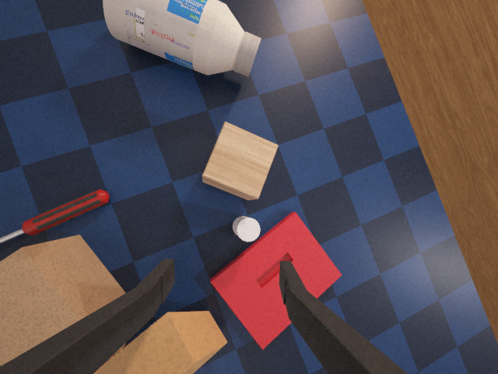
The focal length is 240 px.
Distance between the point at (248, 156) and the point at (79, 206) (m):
0.131
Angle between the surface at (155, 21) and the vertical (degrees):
48
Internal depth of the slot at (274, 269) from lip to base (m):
0.005
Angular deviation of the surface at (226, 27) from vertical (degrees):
59
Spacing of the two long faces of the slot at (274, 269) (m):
0.009
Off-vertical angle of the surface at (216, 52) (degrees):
32
